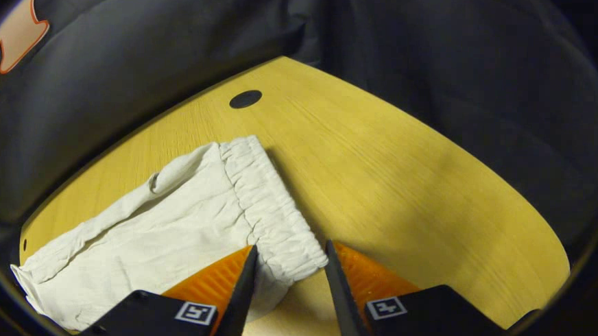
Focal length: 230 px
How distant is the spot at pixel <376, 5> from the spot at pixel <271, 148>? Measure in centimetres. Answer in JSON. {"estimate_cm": 55.3}
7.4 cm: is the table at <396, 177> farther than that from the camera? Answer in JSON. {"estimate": true}
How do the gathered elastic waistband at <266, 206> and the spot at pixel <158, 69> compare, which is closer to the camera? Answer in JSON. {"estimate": "gathered elastic waistband at <266, 206>"}
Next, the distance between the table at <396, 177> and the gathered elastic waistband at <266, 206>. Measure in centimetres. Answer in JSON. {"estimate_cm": 11.0}
